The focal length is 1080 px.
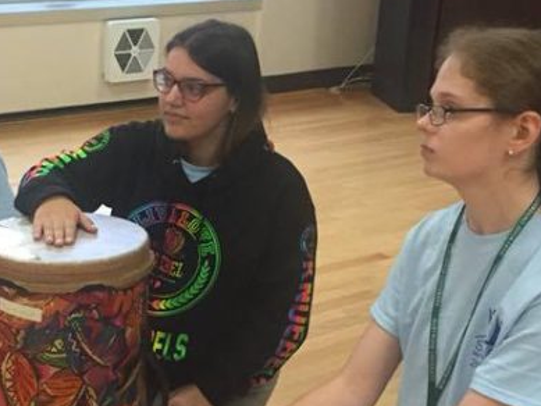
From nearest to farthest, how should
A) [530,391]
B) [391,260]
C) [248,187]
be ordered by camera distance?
[530,391]
[248,187]
[391,260]

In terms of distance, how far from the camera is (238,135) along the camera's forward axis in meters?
1.86

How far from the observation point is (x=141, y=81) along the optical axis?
562cm

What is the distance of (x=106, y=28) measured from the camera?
5.37m

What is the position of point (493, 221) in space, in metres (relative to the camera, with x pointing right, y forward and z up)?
(0.28, 1.43, -0.03)

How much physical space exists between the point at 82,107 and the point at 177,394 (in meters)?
3.72

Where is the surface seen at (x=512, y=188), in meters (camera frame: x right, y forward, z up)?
(0.30, 1.41, 0.02)

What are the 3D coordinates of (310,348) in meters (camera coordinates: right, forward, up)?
(0.10, 2.78, -0.37)

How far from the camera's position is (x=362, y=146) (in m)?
5.06

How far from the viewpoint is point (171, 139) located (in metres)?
1.90

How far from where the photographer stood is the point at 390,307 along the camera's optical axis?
5.13 ft

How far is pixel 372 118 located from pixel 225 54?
398 centimetres

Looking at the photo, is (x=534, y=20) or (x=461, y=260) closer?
(x=461, y=260)

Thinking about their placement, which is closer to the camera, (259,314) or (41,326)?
(41,326)

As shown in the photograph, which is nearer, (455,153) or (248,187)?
(455,153)

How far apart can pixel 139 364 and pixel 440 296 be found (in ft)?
1.64

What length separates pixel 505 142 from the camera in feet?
4.48

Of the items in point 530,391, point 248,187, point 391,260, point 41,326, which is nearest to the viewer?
point 530,391

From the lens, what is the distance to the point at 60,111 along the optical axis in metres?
5.39

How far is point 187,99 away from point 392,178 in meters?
2.81

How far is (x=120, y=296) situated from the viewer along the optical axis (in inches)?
63.0

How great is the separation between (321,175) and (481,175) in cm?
311

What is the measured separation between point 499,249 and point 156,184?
2.32 feet
